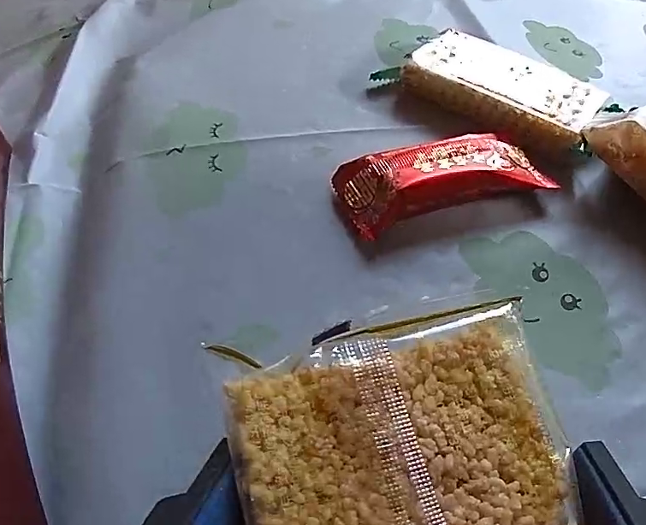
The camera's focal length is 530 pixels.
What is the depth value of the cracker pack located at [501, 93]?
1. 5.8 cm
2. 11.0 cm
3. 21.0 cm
3
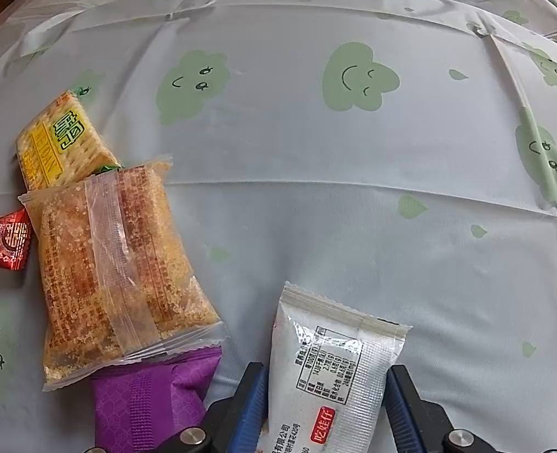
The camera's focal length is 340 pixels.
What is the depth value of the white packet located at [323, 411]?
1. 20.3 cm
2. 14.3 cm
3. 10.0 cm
3
